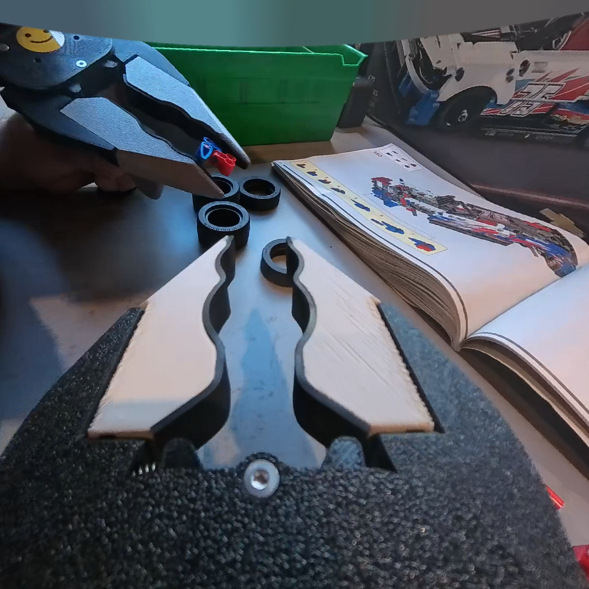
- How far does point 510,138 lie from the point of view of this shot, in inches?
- Approx. 14 in.
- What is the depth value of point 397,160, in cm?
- Approx. 41 cm.
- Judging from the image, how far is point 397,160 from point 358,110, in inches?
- Approx. 4 in.
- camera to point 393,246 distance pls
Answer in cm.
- Approx. 25 cm.
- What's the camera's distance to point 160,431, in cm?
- Approx. 6 cm.
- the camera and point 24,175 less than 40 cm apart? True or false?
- True.
